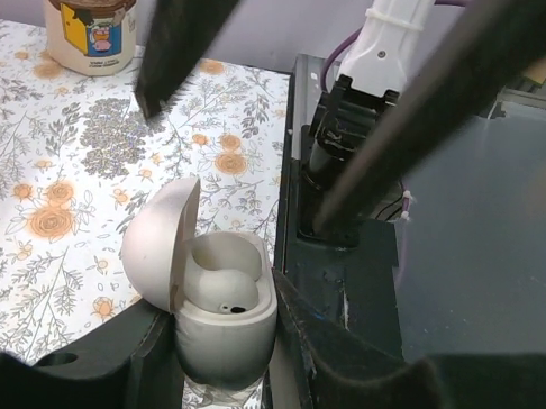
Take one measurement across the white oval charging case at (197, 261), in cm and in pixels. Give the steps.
Physical size ~ 4.8 cm
Endpoints: (156, 194), (264, 371)
Size in pixels = sqrt((264 - 156)**2 + (371 - 194)**2) = 207 px
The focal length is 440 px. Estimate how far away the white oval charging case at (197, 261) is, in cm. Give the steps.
Depth = focal length * physical size / size in pixels = 440 * 4.8 / 207 = 10.2 cm
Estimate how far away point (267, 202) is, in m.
0.517
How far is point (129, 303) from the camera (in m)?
0.409
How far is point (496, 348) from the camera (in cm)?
43.4
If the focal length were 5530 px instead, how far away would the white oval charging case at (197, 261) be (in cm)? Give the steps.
Depth = focal length * physical size / size in pixels = 5530 * 4.8 / 207 = 128.2 cm
